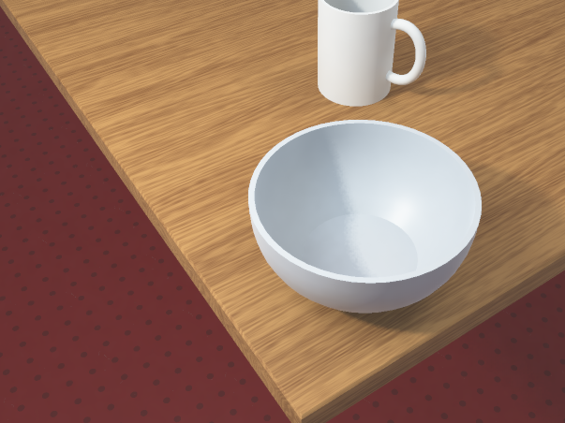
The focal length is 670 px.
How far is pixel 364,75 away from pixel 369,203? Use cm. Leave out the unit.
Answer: 15
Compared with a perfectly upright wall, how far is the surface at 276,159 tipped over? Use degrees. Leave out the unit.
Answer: 2
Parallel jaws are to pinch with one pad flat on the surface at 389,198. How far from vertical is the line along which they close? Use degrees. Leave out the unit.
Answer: 47
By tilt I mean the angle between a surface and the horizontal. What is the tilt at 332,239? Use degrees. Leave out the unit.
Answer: 0
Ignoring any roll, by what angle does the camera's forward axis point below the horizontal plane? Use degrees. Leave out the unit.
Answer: 46
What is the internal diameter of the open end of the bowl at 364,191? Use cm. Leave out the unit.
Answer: 16
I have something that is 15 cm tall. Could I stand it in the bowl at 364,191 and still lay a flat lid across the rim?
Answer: Nope
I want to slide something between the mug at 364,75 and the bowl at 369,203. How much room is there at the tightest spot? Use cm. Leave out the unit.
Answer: 12
